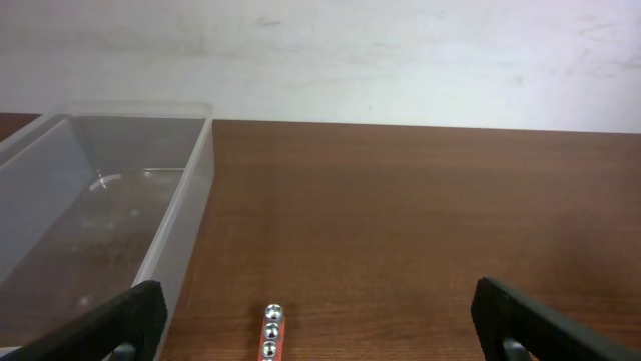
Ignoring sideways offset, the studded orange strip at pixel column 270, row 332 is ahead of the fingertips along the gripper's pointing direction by 110mm.
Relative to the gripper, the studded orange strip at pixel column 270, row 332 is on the left.
